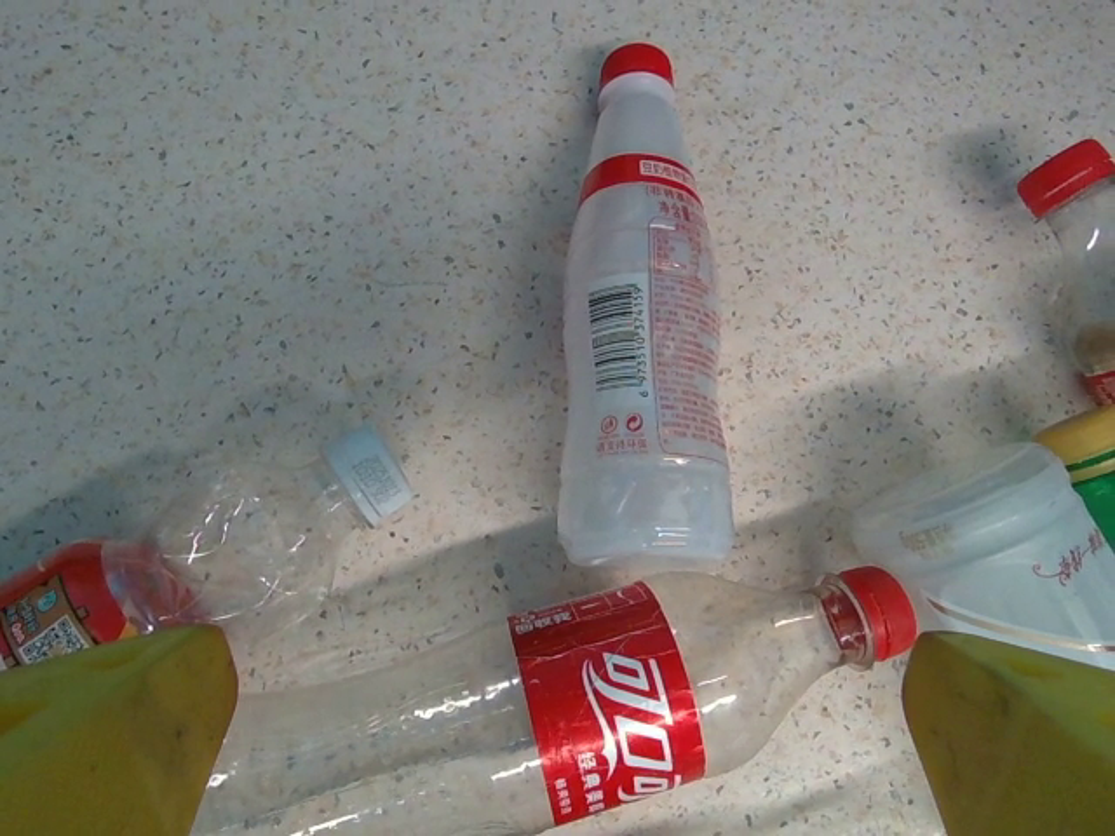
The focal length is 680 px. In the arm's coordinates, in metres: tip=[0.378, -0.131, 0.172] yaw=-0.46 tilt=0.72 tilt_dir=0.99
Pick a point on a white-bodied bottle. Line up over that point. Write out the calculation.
White-bodied bottle: pixel (641, 349)
Where the gripper would land: (527, 624)
Offset right in the image ≈ 0.033 m
Offset up in the image ≈ 0.084 m
Image right, in the arm's axes = (cos(yaw), sin(yaw)) = (cos(-0.46), sin(-0.46)) = (0.896, -0.444)
Image up, in the arm's axes = (-sin(yaw), cos(yaw)) = (0.444, 0.896)
Move = offset right × image right + offset up × image up = 0.033 × (0.896, -0.444) + 0.084 × (0.444, 0.896) = (0.067, 0.061) m
New position = tip + move = (0.378, -0.131) + (0.067, 0.061) = (0.445, -0.070) m
Length of the move = √(0.067² + 0.061²) = 0.091 m
Lined up already (within 0.02 m)? 0.091 ≥ 0.02, so no
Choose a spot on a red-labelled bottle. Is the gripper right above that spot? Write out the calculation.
Red-labelled bottle: pixel (593, 706)
Where the gripper would land: (527, 624)
Offset right in the image ≈ 0.017 m
Offset up in the image ≈ -0.021 m
Image right, in the arm's axes = (cos(yaw), sin(yaw)) = (cos(-0.46), sin(-0.46)) = (0.896, -0.444)
Image up, in the arm's axes = (-sin(yaw), cos(yaw)) = (0.444, 0.896)
Move = offset right × image right + offset up × image up = 0.017 × (0.896, -0.444) + (-0.021) × (0.444, 0.896) = (0.006, -0.026) m
New position = tip + move = (0.378, -0.131) + (0.006, -0.026) = (0.384, -0.157) m
Length of the move = √(0.006² + (-0.026)²) = 0.027 m
Lined up (within 0.02 m)? 0.027 ≥ 0.02, so no
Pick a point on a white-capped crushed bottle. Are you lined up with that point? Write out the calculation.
White-capped crushed bottle: pixel (262, 532)
Where the gripper would land: (527, 624)
Offset right in the image ≈ -0.093 m
Offset up in the image ≈ 0.029 m
Image right, in the arm's axes = (cos(yaw), sin(yaw)) = (cos(-0.46), sin(-0.46)) = (0.896, -0.444)
Image up, in the arm's axes = (-sin(yaw), cos(yaw)) = (0.444, 0.896)
Move = offset right × image right + offset up × image up = -0.093 × (0.896, -0.444) + 0.029 × (0.444, 0.896) = (-0.070, 0.067) m
New position = tip + move = (0.378, -0.131) + (-0.070, 0.067) = (0.308, -0.064) m
Length of the move = √((-0.070)² + 0.067²) = 0.097 m
Lined up (within 0.02 m)? 0.097 ≥ 0.02, so no
